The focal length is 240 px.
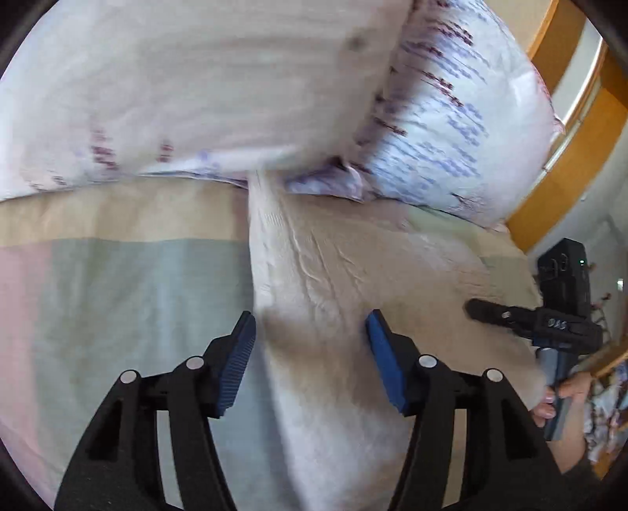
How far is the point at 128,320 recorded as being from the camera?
0.390 feet

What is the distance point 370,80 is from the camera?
19.0 centimetres

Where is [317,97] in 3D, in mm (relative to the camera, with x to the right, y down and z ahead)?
(4, -140, 177)

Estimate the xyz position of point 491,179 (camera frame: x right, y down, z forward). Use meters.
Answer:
(0.296, -0.130, 0.305)

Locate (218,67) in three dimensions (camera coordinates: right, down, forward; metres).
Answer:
(-0.067, -0.137, 0.123)

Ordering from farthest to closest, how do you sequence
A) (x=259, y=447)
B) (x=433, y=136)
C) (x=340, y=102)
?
(x=433, y=136) > (x=340, y=102) > (x=259, y=447)

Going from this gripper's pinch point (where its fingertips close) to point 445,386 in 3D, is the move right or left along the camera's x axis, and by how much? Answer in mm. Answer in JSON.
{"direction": "right", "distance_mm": 43}

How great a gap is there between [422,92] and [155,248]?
32.8 cm

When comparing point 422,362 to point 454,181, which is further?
point 454,181

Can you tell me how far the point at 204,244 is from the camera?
174 millimetres

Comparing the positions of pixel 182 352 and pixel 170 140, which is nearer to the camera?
pixel 182 352

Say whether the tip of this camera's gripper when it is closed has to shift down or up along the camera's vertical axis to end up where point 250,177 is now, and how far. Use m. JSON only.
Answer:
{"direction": "up", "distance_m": 0.111}

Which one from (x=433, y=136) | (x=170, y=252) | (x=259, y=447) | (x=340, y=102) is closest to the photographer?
(x=259, y=447)

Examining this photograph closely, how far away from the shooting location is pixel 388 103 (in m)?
0.25

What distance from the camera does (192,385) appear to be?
2.45 inches

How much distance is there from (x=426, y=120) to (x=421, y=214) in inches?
5.54

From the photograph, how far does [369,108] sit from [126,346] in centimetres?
31.7

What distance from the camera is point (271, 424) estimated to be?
0.388 feet

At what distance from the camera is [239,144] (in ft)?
0.63

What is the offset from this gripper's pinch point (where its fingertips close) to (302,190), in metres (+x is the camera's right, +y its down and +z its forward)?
(-0.011, -0.106, 0.119)

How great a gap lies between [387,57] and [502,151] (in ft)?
0.79

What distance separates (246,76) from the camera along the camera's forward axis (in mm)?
138

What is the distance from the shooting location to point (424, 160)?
0.28 meters

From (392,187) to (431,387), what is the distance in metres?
0.30

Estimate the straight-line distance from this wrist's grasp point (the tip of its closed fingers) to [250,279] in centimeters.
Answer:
6.5

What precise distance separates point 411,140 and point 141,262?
0.32m
